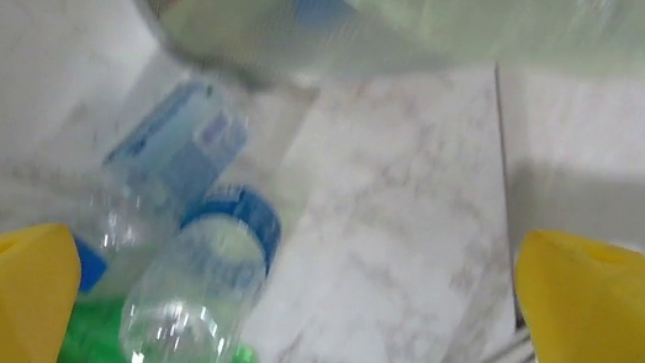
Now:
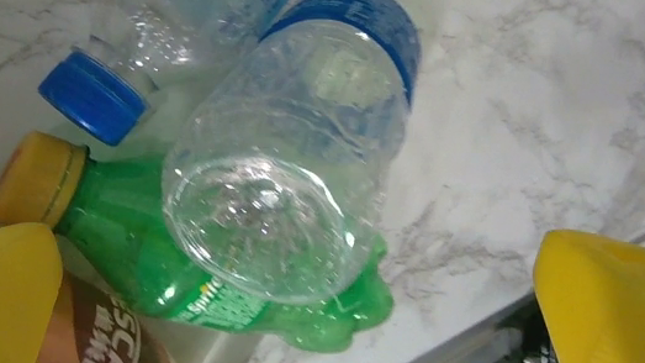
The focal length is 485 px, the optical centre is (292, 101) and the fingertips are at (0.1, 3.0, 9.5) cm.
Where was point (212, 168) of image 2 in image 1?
[149, 311]
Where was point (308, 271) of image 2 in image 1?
out of view
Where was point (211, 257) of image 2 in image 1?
out of view
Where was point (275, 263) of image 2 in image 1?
out of view
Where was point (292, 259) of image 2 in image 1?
out of view
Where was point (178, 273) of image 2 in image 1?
out of view
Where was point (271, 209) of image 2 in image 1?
[180, 333]
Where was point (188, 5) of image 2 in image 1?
[140, 207]
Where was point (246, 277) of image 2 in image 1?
out of view
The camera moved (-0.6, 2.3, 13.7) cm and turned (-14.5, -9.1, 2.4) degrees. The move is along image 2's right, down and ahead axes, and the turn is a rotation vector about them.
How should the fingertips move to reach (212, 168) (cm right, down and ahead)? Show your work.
Same point in image 1: (149, 311)
Lens distortion: small
Without the rotation = (149, 311) rotated by (14.5, 9.1, -2.4) degrees = (243, 176)
Parallax in x = 243 - 212 = 31 px
Pixels from centre = 243 - 292 = -49 px
Depth = (focal length × move right - pixels from centre × move ahead) / parallax = (485 × (-0.6) - (-49) × 13.7) / 31 = (-291 - (-671.3)) / 31 = 380.3 / 31 = 12.3 cm
Right of the camera = (x - centre x) × depth / focal length = (212 - 292) × 12.3 / 485 = -2.0 cm
Down from the camera = (y - centre y) × depth / focal length = (168 - 101) × 12.3 / 485 = 1.7 cm
Offset = (right, down, depth) - fingertips = (-2.0, 1.7, 12.3) - (0.1, 3.0, 9.5) = (-2.1, -1.3, 2.8) cm
Between the fingers? no
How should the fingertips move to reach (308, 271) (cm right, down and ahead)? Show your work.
Same point in image 1: out of view, so can't triangulate
Estimated depth ≈ 13.3 cm
Right of the camera = (x - centre x) × depth / focal length = (308 - 292) × 13.3 / 485 = 0.4 cm
Down from the camera = (y - centre y) × depth / focal length = (271 - 101) × 13.3 / 485 = 4.7 cm
Offset = (right, down, depth) - fingertips = (0.4, 4.7, 13.3) - (0.1, 3.0, 9.5) = (0.3, 1.7, 3.8) cm
Between the fingers? no
